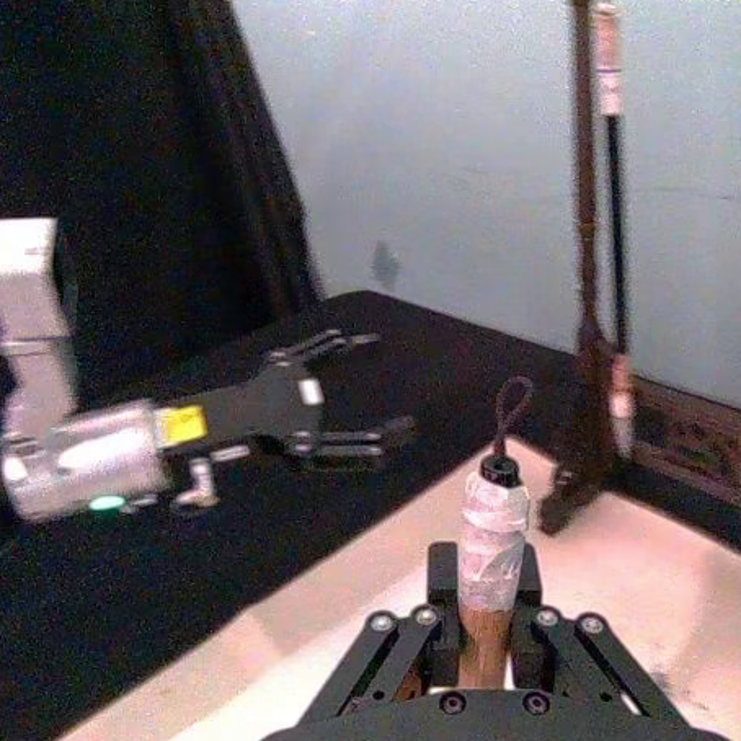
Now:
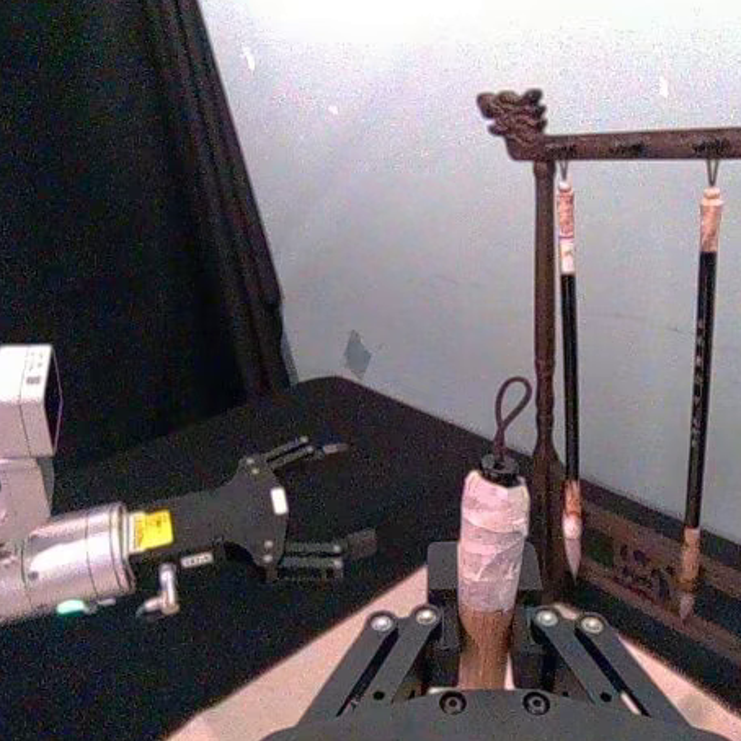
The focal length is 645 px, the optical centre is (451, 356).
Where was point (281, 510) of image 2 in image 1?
[313, 400]
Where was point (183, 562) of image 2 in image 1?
[217, 455]
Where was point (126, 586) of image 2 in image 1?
[160, 480]
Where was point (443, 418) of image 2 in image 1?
[477, 322]
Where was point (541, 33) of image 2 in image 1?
out of view
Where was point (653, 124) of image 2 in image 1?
out of view
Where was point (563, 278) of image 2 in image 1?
[607, 120]
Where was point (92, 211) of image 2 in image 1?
[101, 127]
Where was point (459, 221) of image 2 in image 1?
[484, 103]
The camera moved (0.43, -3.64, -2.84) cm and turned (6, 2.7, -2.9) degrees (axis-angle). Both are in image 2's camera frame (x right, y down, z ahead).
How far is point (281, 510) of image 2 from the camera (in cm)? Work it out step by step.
Same point in image 1: (313, 400)
Lens distortion: small
Without the rotation = (313, 400) rotated by (-6, -2.7, 2.9) degrees = (275, 461)
Disparity in y = 461 - 510 = -49 px
Pixels from centre = 461 - 356 = 105 px
Depth = (focal length × move down - pixels from centre × move ahead) / disparity = (645 × (-3.64) - 105 × (-2.84)) / (-49) = (-2347.8 - (-298.2)) / (-49) = -2049.6 / (-49) = 41.8 cm
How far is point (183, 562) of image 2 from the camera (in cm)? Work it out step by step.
Same point in image 1: (217, 455)
Lens distortion: small
Without the rotation = (217, 455) rotated by (-6, -2.7, 2.9) degrees = (170, 515)
Disparity in y = 515 - 562 = -47 px
Pixels from centre = 515 - 356 = 159 px
Depth = (focal length × move down - pixels from centre × move ahead) / disparity = (645 × (-3.64) - 159 × (-2.84)) / (-47) = (-2347.8 - (-451.56)) / (-47) = -1896.24 / (-47) = 40.3 cm
